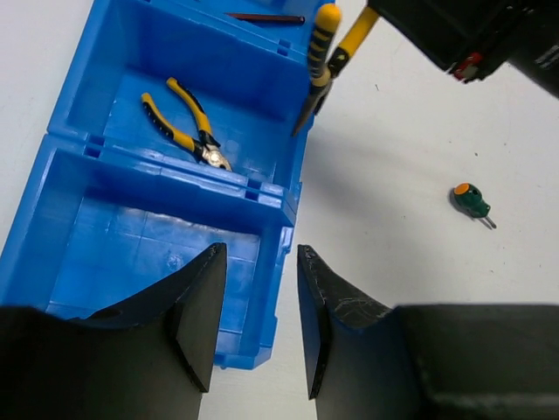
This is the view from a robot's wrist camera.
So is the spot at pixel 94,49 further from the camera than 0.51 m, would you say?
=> no
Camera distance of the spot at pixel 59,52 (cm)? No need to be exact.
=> 38 cm
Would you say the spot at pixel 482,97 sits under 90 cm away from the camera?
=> yes
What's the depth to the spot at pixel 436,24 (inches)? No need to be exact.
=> 9 in
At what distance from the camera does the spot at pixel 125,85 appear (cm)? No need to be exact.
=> 40 cm
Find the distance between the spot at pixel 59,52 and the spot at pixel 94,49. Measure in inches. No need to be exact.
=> 5 in
